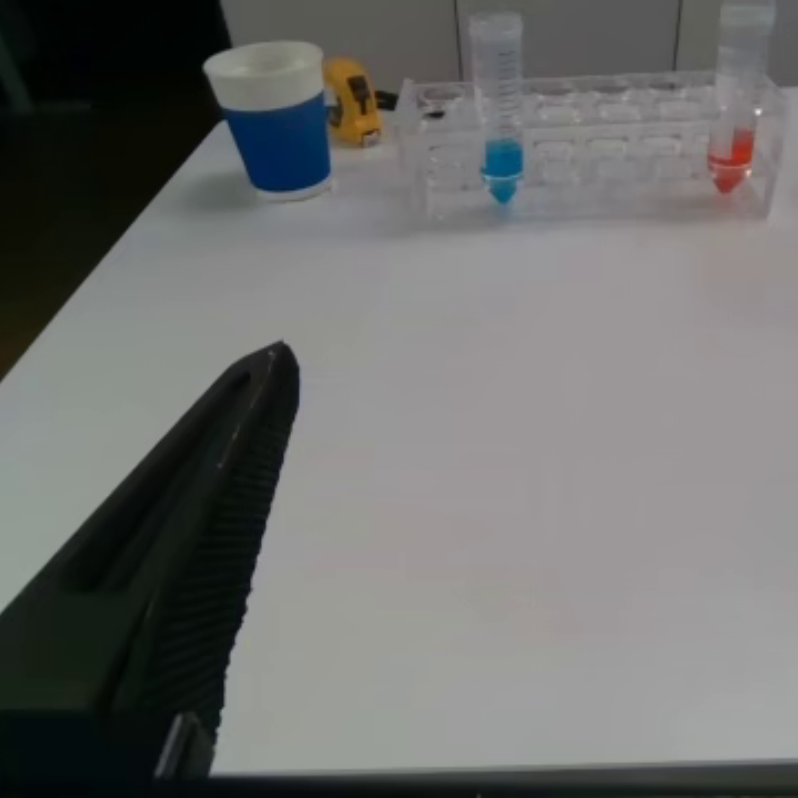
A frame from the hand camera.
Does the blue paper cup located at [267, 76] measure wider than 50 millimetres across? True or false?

true

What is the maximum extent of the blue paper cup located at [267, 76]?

The span of the blue paper cup located at [267, 76] along its longest direction is 106 millimetres.

